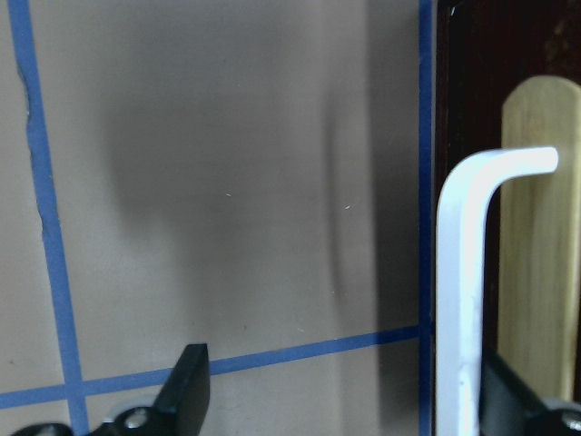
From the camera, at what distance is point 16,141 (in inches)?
8.87

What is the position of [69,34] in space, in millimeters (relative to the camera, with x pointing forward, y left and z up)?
(226, 122, 98)

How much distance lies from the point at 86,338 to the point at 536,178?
9.72 inches

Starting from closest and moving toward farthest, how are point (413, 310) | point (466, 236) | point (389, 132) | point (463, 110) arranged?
point (466, 236) < point (463, 110) < point (389, 132) < point (413, 310)

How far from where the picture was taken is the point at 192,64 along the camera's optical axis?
24.5 centimetres

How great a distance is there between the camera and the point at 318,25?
0.860ft

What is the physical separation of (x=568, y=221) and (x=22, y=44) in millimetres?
267

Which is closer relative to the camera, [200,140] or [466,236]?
[466,236]

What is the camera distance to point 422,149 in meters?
0.293

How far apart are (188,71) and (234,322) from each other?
0.157 metres

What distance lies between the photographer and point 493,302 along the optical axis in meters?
0.178

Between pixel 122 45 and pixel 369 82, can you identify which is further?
pixel 369 82

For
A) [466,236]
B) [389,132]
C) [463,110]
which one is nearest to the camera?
[466,236]

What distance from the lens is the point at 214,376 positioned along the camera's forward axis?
0.272 meters

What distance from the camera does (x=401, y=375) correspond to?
31.1 cm

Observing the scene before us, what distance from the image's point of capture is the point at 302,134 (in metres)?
0.268

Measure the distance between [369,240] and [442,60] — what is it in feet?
0.426

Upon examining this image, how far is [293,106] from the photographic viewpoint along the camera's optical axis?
10.41 inches

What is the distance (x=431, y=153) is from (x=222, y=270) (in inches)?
6.47

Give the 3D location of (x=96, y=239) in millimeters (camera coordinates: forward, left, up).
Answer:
(242, 114, -13)

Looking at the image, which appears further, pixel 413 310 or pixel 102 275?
pixel 413 310

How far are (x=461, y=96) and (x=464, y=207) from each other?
6.23 inches

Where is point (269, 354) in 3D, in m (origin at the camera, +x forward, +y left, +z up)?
(0.280, 0.017, -0.092)
